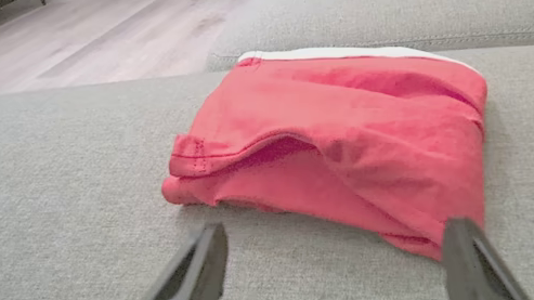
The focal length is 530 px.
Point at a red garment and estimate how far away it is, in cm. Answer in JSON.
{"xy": [338, 131], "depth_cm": 22.1}
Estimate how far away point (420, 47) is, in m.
0.61
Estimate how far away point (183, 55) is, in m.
1.82
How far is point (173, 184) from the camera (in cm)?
26.3
